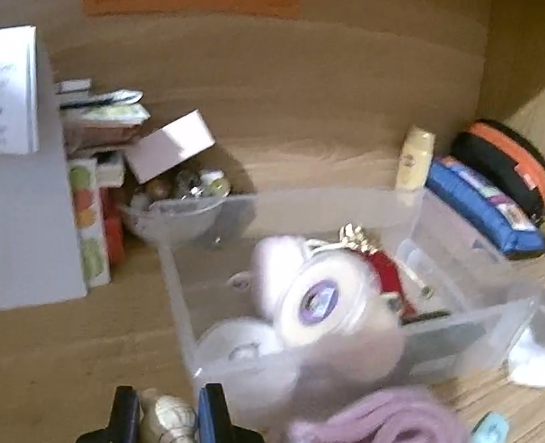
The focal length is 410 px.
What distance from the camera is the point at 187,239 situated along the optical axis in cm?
31.4

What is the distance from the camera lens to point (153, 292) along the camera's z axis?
31.7 centimetres

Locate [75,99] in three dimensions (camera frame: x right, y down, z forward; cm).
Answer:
(-14.5, -10.1, 28.3)

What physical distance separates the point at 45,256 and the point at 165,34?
0.758 ft

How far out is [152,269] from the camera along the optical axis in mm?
341

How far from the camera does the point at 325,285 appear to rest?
0.236m

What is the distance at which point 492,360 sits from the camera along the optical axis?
285mm

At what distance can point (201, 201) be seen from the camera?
0.303m

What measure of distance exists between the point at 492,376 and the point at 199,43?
1.281 ft

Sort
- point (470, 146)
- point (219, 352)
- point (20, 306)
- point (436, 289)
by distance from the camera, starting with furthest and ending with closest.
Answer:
1. point (470, 146)
2. point (436, 289)
3. point (20, 306)
4. point (219, 352)

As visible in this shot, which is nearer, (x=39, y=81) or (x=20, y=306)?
(x=39, y=81)

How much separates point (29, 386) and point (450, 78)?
0.596 meters

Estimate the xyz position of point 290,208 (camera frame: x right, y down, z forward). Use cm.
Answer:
(1.5, -1.1, 33.3)

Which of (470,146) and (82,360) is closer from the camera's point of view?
(82,360)

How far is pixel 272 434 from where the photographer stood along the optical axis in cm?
21.7

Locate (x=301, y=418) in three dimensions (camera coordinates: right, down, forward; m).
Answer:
(0.021, 0.115, 0.226)

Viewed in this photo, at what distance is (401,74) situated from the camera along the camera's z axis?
0.482m

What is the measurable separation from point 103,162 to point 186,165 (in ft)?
0.304

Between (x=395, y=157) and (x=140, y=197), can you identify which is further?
(x=395, y=157)

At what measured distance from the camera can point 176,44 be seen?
36.0 centimetres

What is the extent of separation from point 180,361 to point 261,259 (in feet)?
0.290

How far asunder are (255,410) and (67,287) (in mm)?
183

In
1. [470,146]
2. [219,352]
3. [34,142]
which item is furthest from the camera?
[470,146]
